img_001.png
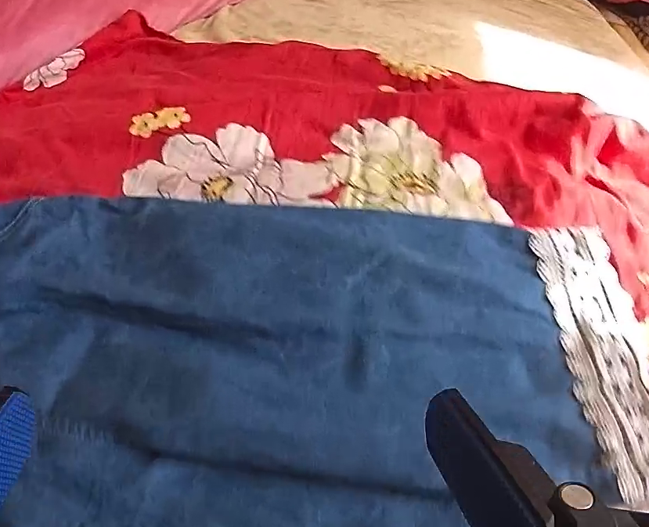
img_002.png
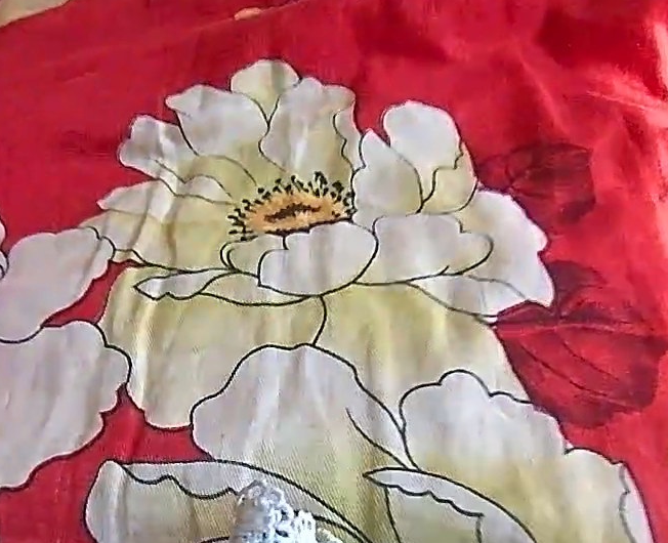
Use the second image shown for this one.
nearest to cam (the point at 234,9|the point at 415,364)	point at 415,364
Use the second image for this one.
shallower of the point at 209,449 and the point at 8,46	point at 209,449
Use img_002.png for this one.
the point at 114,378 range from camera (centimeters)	16.4
